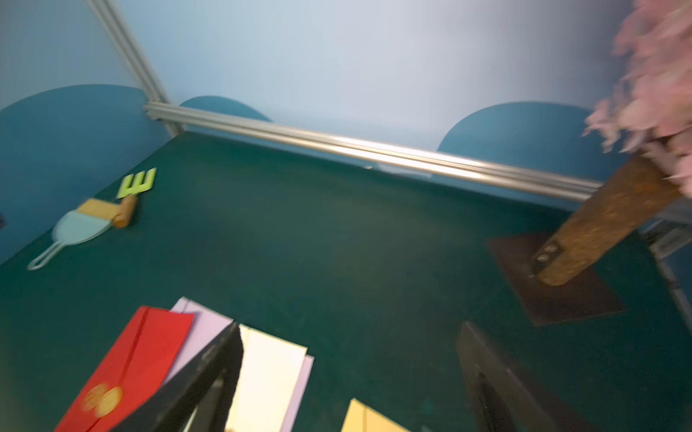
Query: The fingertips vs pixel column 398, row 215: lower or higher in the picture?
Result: lower
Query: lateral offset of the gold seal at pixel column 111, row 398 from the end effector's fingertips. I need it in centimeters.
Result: 31.7 left
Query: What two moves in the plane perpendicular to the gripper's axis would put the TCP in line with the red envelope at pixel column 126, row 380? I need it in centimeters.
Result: 31.2 left, 27.5 down
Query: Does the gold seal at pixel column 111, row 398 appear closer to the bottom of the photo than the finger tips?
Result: yes
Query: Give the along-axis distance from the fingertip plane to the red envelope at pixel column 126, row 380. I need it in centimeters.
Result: 13.6
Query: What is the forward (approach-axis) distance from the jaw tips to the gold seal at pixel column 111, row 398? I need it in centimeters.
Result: 11.7
